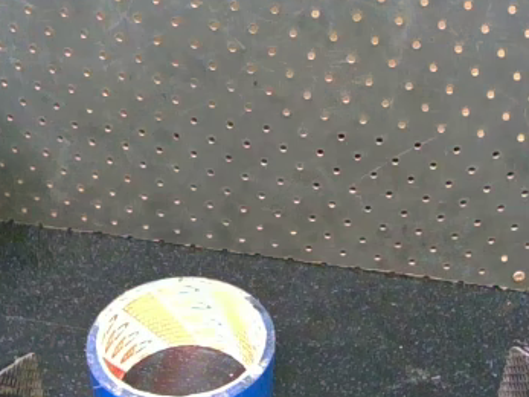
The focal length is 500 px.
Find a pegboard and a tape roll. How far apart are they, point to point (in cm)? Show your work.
Pegboard: at (453, 107), depth ≈ 32.3 cm
Tape roll: at (182, 336), depth ≈ 29.4 cm
Gap across the image ≈ 22.1 cm
Depth gap = 32.3 - 29.4 = 2.9 cm
Distance = √(gap across the image² + depth gap²) = √(22.1² + 2.9²) = 22.3 cm
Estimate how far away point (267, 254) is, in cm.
39.5
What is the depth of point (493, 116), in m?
0.321
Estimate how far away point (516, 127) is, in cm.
32.1
